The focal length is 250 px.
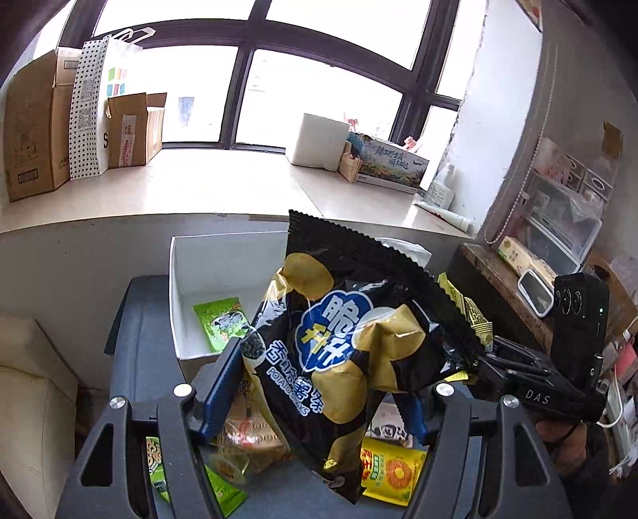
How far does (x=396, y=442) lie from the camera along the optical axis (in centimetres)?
26.3

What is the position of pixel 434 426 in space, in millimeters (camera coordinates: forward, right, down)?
(62, 39, 49)

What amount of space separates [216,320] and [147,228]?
0.200m

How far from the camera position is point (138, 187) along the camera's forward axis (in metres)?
0.399

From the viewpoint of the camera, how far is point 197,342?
318 millimetres

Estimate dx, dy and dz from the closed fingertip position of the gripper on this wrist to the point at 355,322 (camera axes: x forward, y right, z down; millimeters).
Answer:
(-39, 16, -17)

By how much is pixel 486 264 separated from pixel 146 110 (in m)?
1.014

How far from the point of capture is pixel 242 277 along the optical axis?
411 mm

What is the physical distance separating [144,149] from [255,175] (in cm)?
33.5

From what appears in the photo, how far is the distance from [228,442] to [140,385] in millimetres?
157

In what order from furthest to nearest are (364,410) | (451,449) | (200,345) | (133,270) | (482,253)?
(482,253) → (133,270) → (200,345) → (364,410) → (451,449)

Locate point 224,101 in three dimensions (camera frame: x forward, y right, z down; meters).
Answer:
(0.664, -0.321, -0.624)

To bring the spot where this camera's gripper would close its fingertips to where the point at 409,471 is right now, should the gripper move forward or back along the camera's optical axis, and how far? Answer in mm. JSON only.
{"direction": "forward", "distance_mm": 98}

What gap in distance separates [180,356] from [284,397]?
15.0 cm

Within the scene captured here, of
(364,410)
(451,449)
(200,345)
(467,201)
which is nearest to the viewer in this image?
(451,449)

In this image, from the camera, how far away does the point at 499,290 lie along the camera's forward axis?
0.525 meters

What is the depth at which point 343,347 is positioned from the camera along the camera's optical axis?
0.086m

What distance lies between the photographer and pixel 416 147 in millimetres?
764

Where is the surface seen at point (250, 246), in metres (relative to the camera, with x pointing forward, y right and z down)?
(0.385, -0.104, -0.048)

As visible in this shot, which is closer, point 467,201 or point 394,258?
point 394,258

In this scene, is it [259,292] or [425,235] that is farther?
[425,235]

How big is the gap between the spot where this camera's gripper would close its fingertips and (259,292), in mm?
318

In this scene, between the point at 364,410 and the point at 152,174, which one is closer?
the point at 364,410

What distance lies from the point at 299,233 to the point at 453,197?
2.747 feet

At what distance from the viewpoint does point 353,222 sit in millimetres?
485

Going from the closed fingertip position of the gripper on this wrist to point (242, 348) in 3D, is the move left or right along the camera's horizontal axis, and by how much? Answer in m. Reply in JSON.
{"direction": "left", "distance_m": 0.030}

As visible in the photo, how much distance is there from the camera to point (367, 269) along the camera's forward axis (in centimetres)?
9.9
